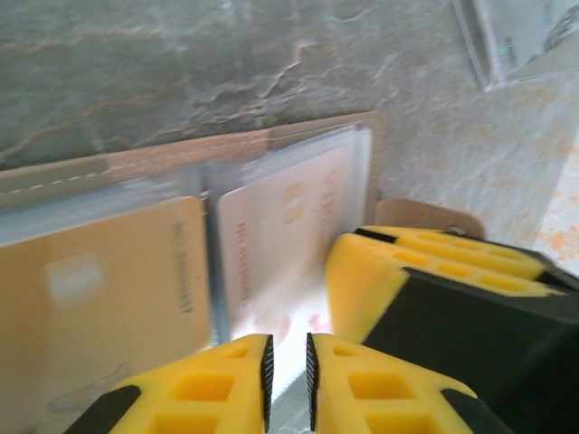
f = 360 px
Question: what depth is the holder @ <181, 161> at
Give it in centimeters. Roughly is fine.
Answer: approximately 9 centimeters

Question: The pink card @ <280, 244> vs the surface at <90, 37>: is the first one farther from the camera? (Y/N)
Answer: Y

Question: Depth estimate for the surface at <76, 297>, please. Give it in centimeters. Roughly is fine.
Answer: approximately 7 centimeters

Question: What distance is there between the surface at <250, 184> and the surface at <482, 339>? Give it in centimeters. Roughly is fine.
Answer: approximately 7 centimeters

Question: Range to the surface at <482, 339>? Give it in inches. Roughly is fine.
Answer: approximately 3 inches

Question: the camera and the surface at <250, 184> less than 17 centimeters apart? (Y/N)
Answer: Y

